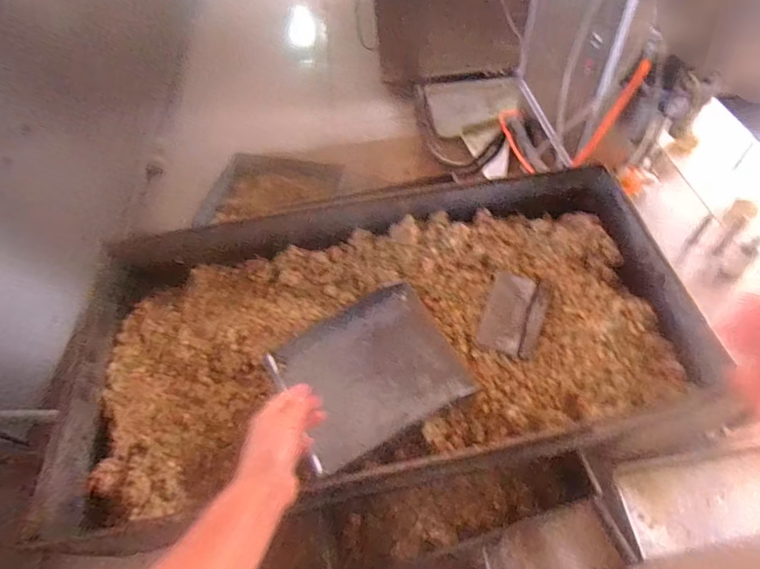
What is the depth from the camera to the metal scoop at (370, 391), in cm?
74.9
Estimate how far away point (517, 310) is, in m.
0.80
